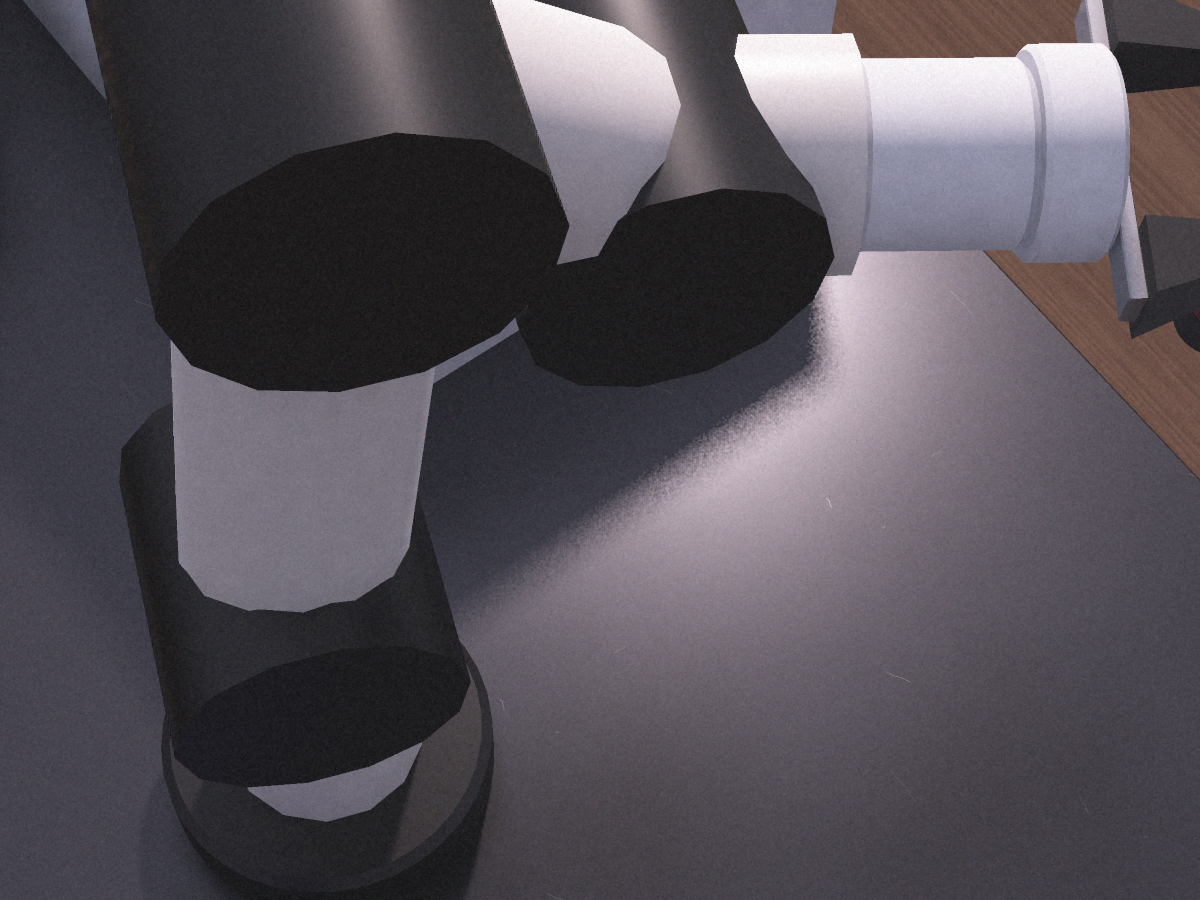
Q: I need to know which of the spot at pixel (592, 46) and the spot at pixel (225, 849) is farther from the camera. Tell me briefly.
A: The farther one is the spot at pixel (225, 849).
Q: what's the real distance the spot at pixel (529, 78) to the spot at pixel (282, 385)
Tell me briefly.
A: Looks like 10.2 cm.
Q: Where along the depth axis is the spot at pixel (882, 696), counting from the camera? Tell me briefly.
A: The spot at pixel (882, 696) sits about 91.2 cm away.
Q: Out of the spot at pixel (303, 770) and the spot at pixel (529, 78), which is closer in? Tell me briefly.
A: The spot at pixel (529, 78) is the nearer one.
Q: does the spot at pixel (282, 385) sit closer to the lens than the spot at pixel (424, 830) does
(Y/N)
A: Y
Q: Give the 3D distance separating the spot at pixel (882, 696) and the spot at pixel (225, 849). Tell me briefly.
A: Best guess: 27.8 cm.
